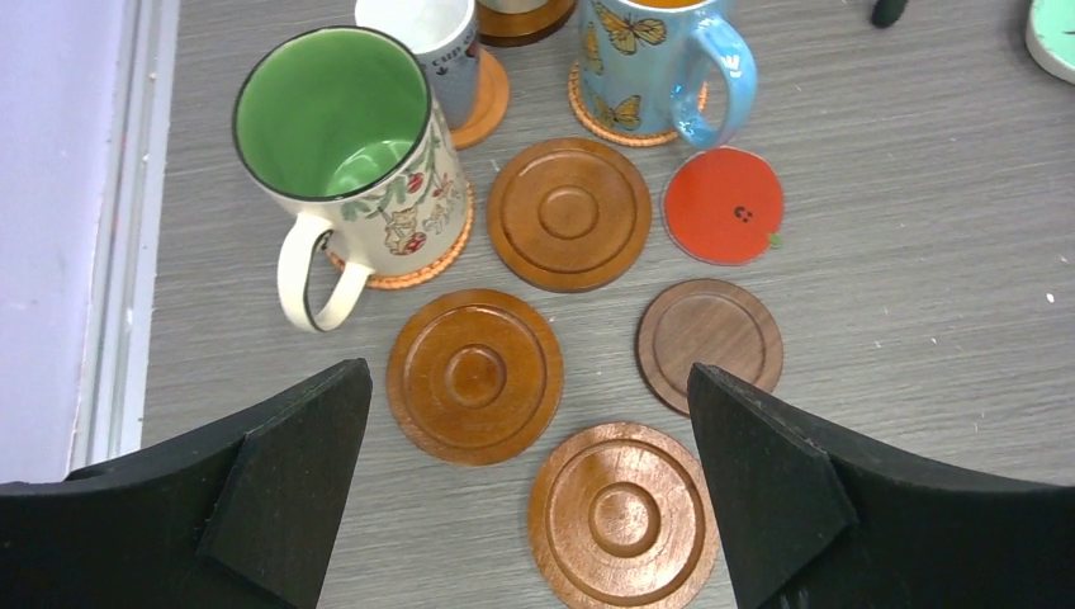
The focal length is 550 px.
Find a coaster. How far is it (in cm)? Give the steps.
Position in the image: (569, 199)
Edges: (488, 215), (650, 215)
Apparent size = 650 − 488 = 162 px
Physical size ≈ 10.7 cm
Distance from the camera = focal length × physical size ÷ apparent size = 550 × 10.7 ÷ 162 = 36.3 cm
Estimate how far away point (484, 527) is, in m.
0.321
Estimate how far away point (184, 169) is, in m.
0.399
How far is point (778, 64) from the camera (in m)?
0.398
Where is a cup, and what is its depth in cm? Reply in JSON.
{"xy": [345, 149], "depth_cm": 36.1}
